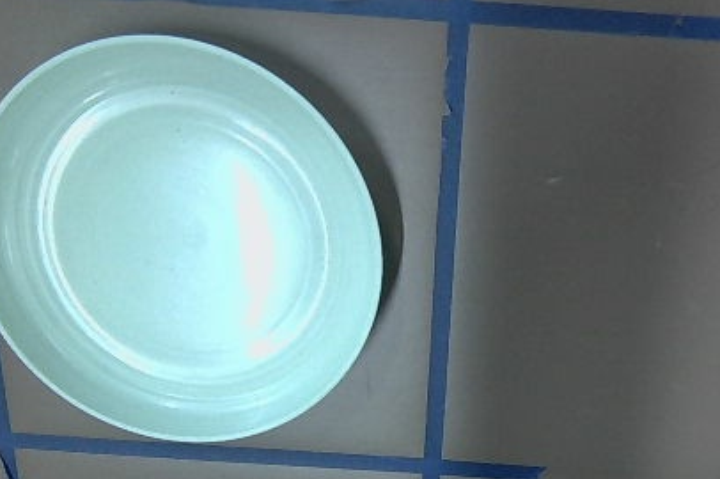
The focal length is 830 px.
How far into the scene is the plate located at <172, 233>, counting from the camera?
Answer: 40.9 cm
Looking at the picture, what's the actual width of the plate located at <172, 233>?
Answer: 19.6 cm
